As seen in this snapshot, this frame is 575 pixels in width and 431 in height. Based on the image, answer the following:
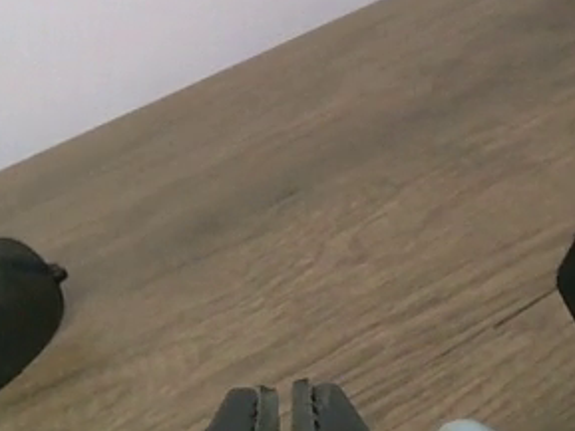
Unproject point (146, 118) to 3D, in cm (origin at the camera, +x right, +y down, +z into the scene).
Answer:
(-10.6, -7.4, 58.4)

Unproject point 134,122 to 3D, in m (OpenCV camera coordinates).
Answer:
(-0.116, -0.071, 0.587)

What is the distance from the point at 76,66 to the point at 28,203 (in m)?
0.15

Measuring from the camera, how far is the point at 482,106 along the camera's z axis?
0.43 metres

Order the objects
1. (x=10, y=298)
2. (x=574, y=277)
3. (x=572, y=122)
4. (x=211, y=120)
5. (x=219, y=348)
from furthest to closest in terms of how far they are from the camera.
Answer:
1. (x=211, y=120)
2. (x=572, y=122)
3. (x=10, y=298)
4. (x=219, y=348)
5. (x=574, y=277)

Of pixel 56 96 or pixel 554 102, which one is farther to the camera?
pixel 56 96

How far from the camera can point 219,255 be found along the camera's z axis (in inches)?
14.79

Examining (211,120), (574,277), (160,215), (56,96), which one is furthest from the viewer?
(56,96)

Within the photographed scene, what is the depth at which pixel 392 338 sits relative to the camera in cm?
28.7

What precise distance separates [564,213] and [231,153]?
0.22m

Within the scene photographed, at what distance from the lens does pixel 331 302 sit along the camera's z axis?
0.32 meters

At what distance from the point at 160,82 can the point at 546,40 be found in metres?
0.32

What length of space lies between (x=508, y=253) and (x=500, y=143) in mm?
92

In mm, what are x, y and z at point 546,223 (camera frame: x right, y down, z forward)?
(105, 3, 318)

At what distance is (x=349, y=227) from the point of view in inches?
14.23

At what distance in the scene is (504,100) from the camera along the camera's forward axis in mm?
425

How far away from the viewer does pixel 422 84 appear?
48.0 cm

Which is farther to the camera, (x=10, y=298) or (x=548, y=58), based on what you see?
(x=548, y=58)

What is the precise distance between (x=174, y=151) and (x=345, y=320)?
240 mm

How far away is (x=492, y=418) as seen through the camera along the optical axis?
243 millimetres

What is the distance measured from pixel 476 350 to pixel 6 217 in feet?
1.11

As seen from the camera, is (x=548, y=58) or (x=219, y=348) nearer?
(x=219, y=348)

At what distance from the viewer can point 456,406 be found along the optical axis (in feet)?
0.82
